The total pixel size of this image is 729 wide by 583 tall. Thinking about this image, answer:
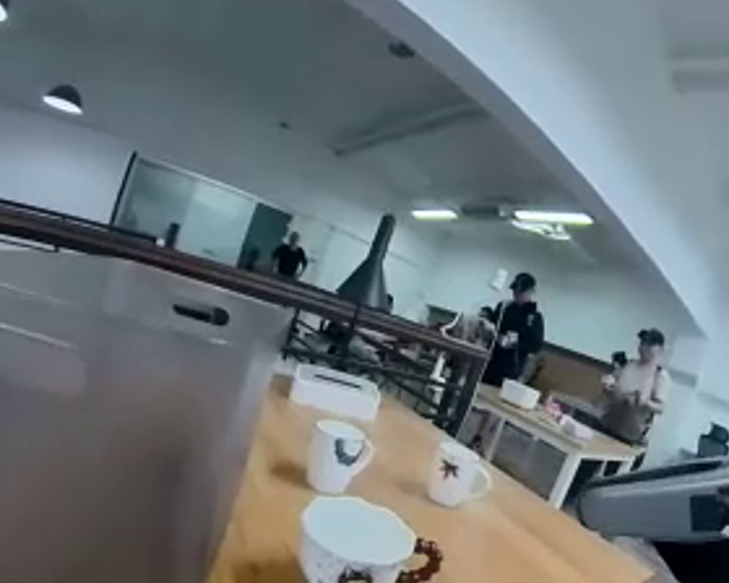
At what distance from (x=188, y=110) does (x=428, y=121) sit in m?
3.385

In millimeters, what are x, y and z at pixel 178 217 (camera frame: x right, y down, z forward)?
(-2899, -1229, 6368)

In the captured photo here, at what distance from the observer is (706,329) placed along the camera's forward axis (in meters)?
3.314

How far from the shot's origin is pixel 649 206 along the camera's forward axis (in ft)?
8.027

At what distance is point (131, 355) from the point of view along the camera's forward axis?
0.215 m

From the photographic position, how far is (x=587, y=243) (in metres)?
4.876

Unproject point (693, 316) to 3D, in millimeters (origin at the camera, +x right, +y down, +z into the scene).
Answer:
(3253, 49, 3104)

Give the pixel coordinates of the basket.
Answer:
(87, 425)

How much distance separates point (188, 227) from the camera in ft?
21.190

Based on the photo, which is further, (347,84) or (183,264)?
(347,84)

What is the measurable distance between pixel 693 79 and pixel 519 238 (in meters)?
3.924

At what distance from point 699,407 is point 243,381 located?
4.844 metres

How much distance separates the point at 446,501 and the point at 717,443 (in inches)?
154.84

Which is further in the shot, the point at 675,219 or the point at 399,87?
the point at 399,87

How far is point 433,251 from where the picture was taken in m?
6.681

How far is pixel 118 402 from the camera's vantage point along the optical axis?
21.6 cm

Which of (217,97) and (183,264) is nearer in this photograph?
(183,264)

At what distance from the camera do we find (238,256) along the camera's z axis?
680.8cm
